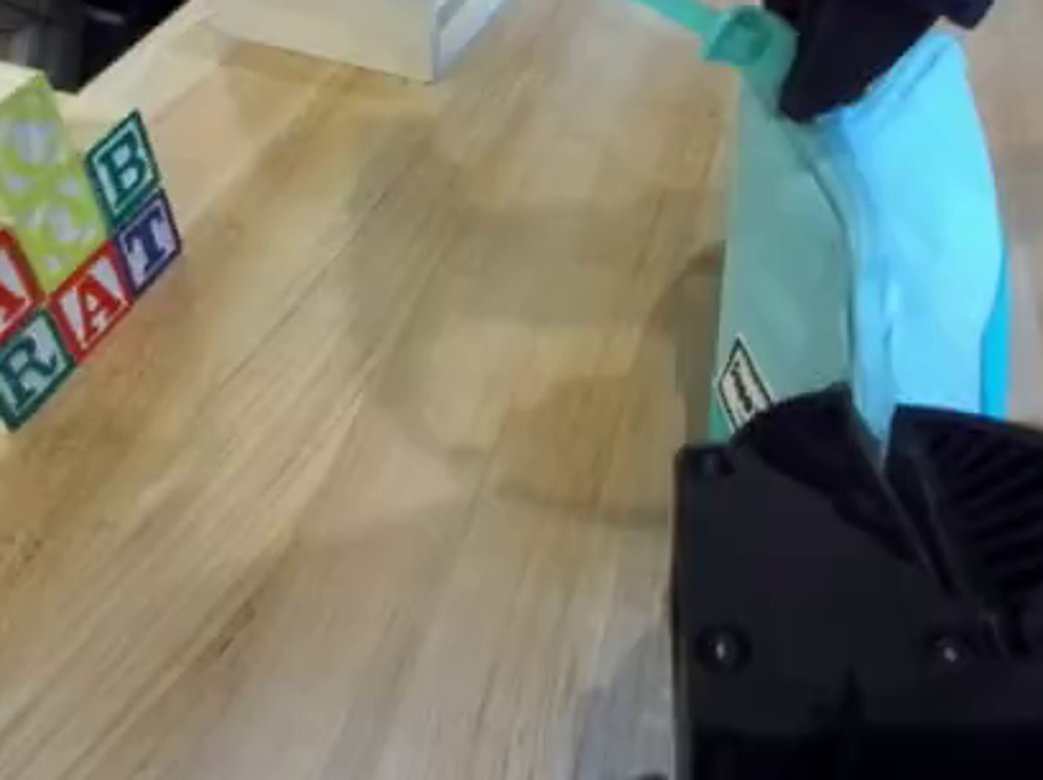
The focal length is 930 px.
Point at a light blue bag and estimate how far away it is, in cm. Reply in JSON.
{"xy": [863, 304], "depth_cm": 21.0}
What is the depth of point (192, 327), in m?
0.311
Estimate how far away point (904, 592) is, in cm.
11.1
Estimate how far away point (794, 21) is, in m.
0.243
